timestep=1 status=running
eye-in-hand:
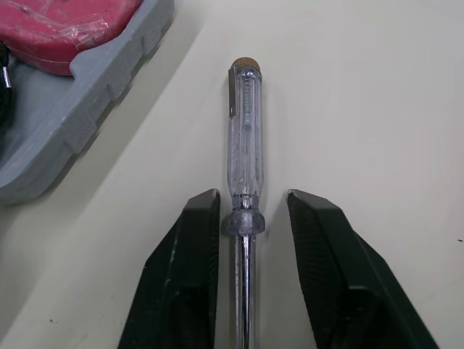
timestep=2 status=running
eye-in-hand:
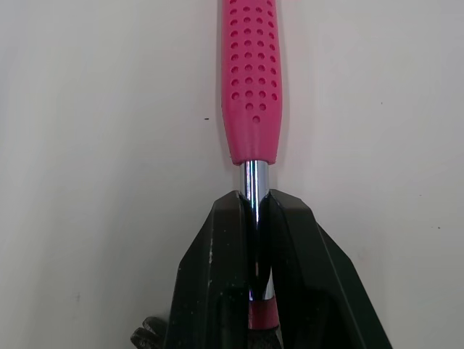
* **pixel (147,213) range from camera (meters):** 0.101
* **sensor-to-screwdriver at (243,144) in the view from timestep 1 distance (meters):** 0.100
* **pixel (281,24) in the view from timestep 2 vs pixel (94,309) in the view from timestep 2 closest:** pixel (94,309) in the view from timestep 2
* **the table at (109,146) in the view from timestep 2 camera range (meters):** 0.106
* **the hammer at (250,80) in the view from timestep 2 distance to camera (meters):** 0.098
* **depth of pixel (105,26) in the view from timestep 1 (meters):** 0.100
